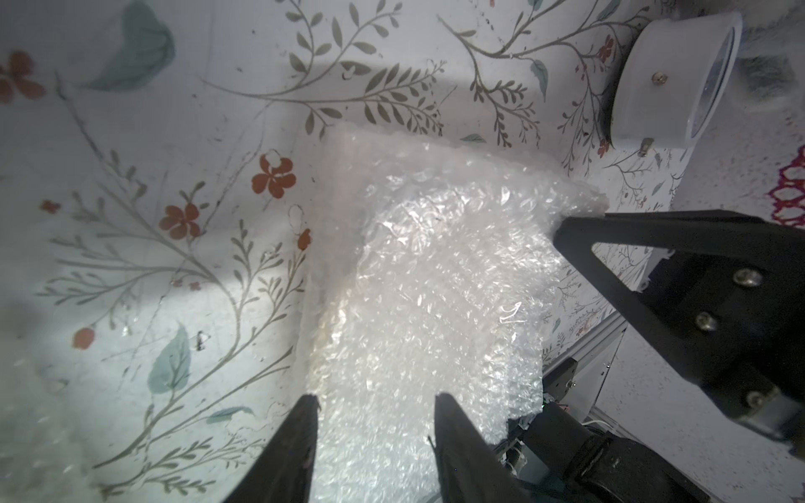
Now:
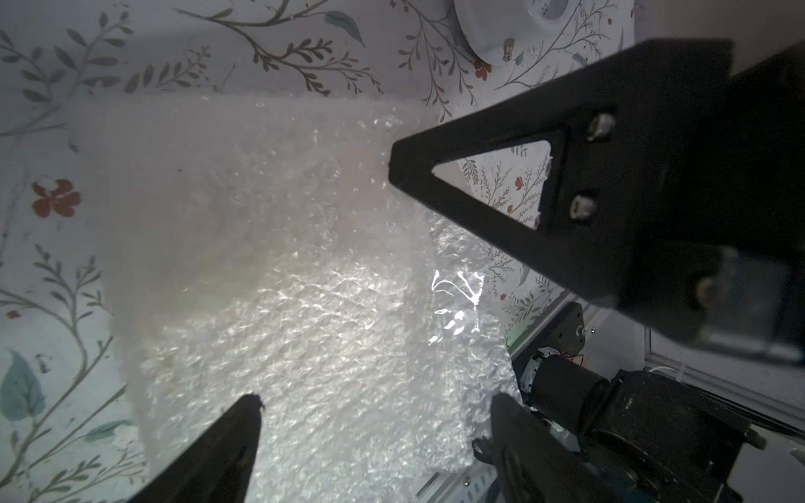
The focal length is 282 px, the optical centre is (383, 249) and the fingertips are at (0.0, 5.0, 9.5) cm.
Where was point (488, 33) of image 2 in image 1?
[634, 126]
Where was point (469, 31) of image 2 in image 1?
[619, 117]
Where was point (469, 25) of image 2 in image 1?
[622, 113]
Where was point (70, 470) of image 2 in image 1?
[184, 448]
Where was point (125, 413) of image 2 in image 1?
[248, 401]
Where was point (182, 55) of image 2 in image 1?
[423, 63]
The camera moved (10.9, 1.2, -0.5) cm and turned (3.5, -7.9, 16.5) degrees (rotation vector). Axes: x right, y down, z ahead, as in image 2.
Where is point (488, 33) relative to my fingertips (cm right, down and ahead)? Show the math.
Same point in image 1: (634, 126)
Lens distortion: small
With the camera's turn undone = (634, 126) rotated by (-3.5, 7.9, -16.5) degrees = (652, 53)
Shift in x = 652 − 488 = 164 px
Pixels from centre = 652 − 383 = 269 px
Depth = (focal length × move right − pixels from centre × move ahead) ÷ shift = (282 × 10.9 − 269 × (-0.5)) ÷ 164 = (3073.8 − (-134.5)) ÷ 164 = 3208.3 ÷ 164 = 19.6 cm
Right of the camera ≈ 7.3 cm
Down from the camera ≈ -14.2 cm
From the fingertips = (right, down, depth) − fingertips = (7.3, -14.2, 19.6) − (0.0, 5.0, 9.5) = (7.3, -19.2, 10.1) cm
Is that point where the fingertips would close? no
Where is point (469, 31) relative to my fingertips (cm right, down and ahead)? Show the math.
Same point in image 1: (619, 117)
Lens distortion: small
With the camera's turn undone = (619, 117) rotated by (-3.5, 7.9, -16.5) degrees = (631, 50)
Shift in x = 631 − 469 = 162 px
Pixels from centre = 631 − 383 = 248 px
Depth = (focal length × move right − pixels from centre × move ahead) ÷ shift = (282 × 10.9 − 248 × (-0.5)) ÷ 162 = (3073.8 − (-124)) ÷ 162 = 3197.8 ÷ 162 = 19.7 cm
Right of the camera ≈ 6.1 cm
Down from the camera ≈ -14.4 cm
From the fingertips = (right, down, depth) − fingertips = (6.1, -14.4, 19.7) − (0.0, 5.0, 9.5) = (6.1, -19.4, 10.2) cm
Is that point where the fingertips would close? no
